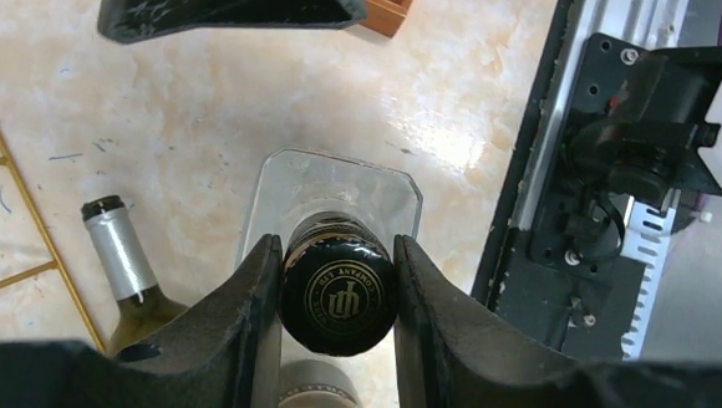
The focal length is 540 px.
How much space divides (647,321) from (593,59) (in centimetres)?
22.2

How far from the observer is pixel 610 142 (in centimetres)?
33.8

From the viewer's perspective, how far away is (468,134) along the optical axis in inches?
17.39

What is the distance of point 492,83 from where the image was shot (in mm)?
446

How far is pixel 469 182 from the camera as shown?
441 millimetres

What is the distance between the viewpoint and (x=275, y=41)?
0.421 meters

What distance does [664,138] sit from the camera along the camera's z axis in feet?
1.010

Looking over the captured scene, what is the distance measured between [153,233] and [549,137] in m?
0.324

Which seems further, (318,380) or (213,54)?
(213,54)

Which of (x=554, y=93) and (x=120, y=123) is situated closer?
(x=120, y=123)

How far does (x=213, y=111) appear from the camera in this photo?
413 mm

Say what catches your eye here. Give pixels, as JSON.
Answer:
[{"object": "clear square wine bottle", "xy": [335, 296]}]

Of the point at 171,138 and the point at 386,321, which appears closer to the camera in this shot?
the point at 386,321

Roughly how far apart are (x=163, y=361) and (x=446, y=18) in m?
0.423

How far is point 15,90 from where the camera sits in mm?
391

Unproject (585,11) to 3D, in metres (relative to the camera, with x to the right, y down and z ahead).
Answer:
(0.192, -0.165, 0.458)

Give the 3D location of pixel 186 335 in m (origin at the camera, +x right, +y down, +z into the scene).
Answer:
(-0.027, 0.020, 0.082)

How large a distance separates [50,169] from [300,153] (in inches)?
7.43
